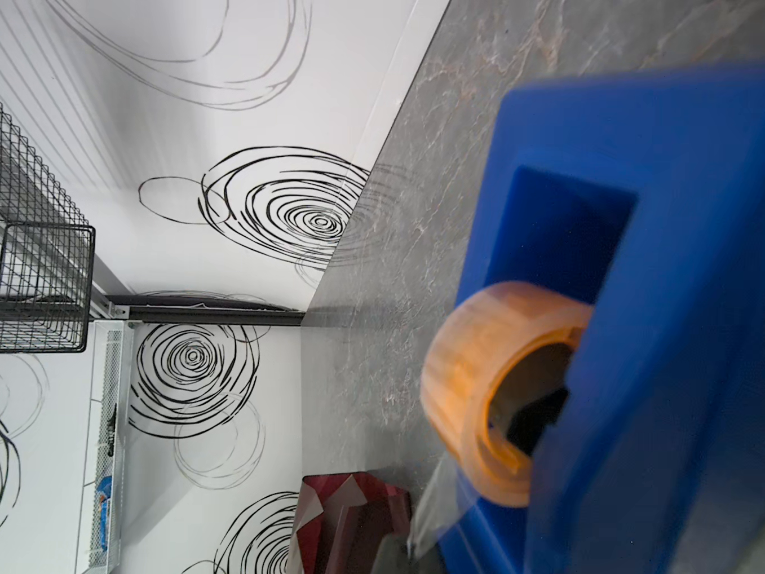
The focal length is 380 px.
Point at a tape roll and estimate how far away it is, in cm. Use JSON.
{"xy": [503, 346], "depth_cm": 7.2}
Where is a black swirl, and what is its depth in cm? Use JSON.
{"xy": [199, 362], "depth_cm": 89.7}
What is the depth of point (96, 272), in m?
0.731
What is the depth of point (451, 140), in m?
0.244
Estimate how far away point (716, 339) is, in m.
0.051
